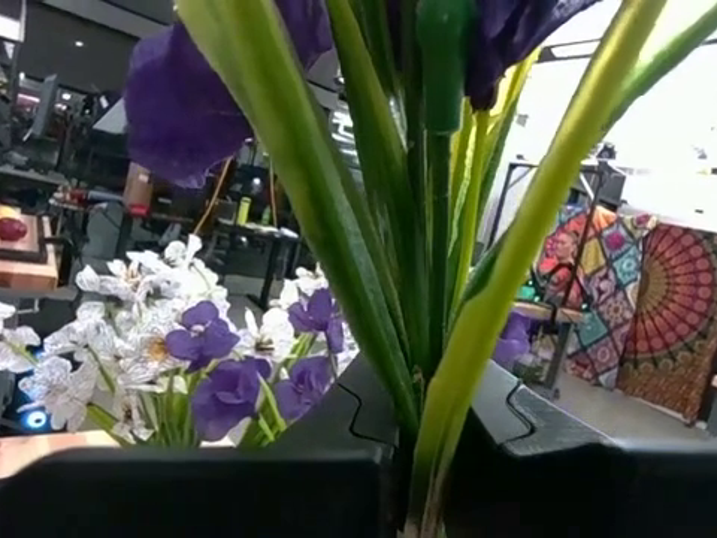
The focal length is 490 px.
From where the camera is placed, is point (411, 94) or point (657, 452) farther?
point (411, 94)

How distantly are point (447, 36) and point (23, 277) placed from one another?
1.505m

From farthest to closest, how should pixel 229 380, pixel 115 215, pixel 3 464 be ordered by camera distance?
1. pixel 115 215
2. pixel 3 464
3. pixel 229 380

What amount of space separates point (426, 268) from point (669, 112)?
5573 millimetres

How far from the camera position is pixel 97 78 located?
400.6 centimetres

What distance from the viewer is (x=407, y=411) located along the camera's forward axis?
0.235 ft

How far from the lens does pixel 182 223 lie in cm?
384.2

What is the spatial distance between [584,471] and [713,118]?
5449 mm

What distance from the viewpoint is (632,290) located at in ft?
15.256

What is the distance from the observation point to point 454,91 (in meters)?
0.072

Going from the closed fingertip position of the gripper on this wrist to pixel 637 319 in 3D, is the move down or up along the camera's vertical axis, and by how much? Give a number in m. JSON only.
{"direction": "down", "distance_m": 0.466}

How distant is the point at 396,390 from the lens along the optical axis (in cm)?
7.2

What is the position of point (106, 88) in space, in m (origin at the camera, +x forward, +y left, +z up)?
(4.046, 2.085, 1.494)

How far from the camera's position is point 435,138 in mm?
75

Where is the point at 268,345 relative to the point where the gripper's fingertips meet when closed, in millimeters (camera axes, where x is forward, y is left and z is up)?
(120, 56, -19)

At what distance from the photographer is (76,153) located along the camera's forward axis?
3752mm

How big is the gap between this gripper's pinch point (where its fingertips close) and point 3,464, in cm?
62.6

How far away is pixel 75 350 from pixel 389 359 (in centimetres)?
21.7

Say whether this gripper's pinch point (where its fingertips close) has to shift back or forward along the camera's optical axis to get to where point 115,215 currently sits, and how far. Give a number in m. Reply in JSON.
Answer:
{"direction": "forward", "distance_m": 3.709}

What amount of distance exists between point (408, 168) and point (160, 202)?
13.103 feet

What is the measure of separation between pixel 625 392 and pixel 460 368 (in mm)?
5353

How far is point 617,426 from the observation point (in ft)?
12.275

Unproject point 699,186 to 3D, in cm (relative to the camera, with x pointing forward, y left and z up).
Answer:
(430.5, -313.1, 76.0)

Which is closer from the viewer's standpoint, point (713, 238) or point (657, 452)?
point (657, 452)

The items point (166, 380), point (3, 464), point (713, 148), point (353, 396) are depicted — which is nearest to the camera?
point (353, 396)

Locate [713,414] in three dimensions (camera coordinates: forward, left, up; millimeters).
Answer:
(2317, -1745, -716)

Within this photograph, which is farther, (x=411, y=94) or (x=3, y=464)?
(x=3, y=464)
